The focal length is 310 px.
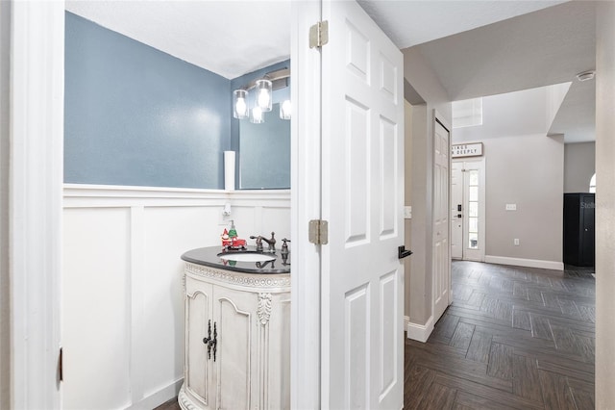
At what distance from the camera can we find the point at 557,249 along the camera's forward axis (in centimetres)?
549

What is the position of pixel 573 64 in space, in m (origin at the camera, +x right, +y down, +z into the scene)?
(2.38, -1.25, 2.77)

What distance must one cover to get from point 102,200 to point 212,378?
1.16m

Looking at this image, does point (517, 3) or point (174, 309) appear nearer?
point (517, 3)

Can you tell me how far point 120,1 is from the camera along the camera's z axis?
5.25 feet

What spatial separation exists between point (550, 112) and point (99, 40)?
6.34 metres

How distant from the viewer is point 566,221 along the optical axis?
18.9ft

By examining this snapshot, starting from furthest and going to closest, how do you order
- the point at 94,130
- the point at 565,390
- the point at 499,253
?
the point at 499,253 > the point at 565,390 > the point at 94,130

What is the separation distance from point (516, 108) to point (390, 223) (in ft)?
19.1

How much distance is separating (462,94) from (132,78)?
3.31 meters

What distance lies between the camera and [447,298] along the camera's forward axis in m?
3.60

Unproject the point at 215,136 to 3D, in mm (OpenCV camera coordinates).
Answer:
(-713, -534, 2402)

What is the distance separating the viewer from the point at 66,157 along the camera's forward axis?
1.64m

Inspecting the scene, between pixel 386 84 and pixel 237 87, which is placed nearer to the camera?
pixel 386 84

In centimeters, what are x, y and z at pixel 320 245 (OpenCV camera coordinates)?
(5, 16, 120)

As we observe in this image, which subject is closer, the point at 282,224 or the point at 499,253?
the point at 282,224

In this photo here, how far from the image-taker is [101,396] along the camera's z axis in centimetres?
174

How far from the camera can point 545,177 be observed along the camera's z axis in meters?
5.61

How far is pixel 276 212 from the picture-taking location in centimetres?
222

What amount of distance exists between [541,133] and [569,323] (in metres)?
3.88

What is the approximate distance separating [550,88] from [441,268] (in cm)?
431

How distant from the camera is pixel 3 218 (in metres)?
0.53

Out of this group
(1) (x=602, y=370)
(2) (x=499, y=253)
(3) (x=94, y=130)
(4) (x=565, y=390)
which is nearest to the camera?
(1) (x=602, y=370)
